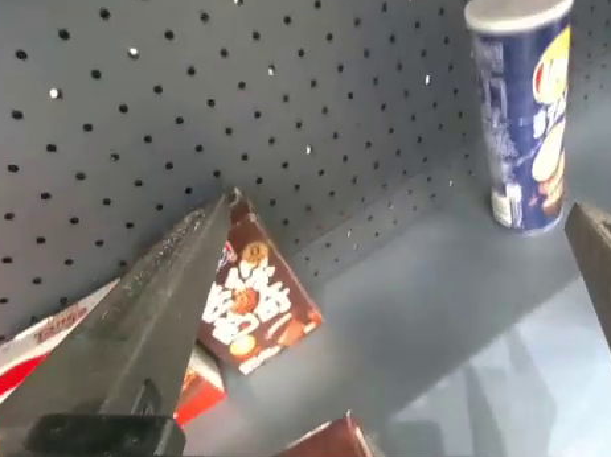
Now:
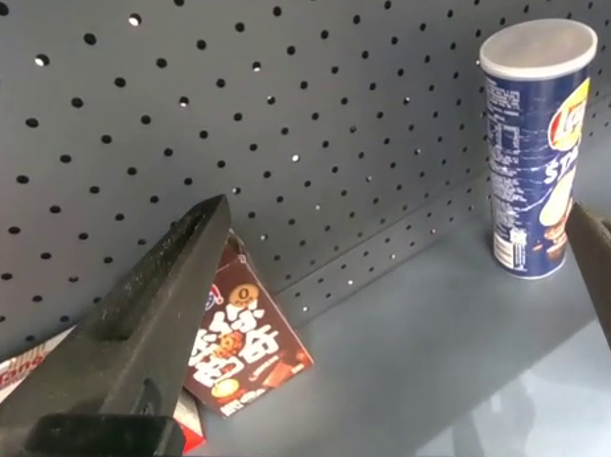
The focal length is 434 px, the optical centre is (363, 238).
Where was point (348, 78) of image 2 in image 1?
[343, 46]
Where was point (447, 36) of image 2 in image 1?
[435, 2]
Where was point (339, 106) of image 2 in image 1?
[336, 73]
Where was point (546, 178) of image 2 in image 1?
[535, 133]
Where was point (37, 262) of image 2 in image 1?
[66, 226]
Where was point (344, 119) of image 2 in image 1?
[341, 86]
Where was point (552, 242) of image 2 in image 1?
[546, 197]
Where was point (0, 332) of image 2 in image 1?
[37, 294]
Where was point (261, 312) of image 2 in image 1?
[272, 269]
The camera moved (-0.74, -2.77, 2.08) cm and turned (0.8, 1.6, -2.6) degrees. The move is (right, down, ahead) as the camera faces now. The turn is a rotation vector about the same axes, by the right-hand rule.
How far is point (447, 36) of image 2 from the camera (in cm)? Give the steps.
In image 1: (435, 2)
Lens distortion: small
Without the rotation = (435, 2) rotated by (-0.8, -1.6, 2.6) degrees = (432, 14)
Disparity in y = 14 - 36 = -22 px
Pixels from centre = 14 - 238 = -224 px
Depth = (focal length · move down - pixels from centre · move ahead) / disparity = (434 · (-2.77) - (-224) · 2.08) / (-22) = (-1202.18 - (-465.92)) / (-22) = -736.26 / (-22) = 33.5 cm
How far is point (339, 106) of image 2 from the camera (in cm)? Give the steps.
In image 1: (336, 73)
Lens distortion: small
Without the rotation = (336, 73) rotated by (-0.8, -1.6, 2.6) degrees = (331, 78)
Disparity in y = 78 - 106 = -28 px
Pixels from centre = 78 - 238 = -160 px
Depth = (focal length · move down - pixels from centre · move ahead) / disparity = (434 · (-2.77) - (-160) · 2.08) / (-28) = (-1202.18 - (-332.8)) / (-28) = -869.38 / (-28) = 31.0 cm
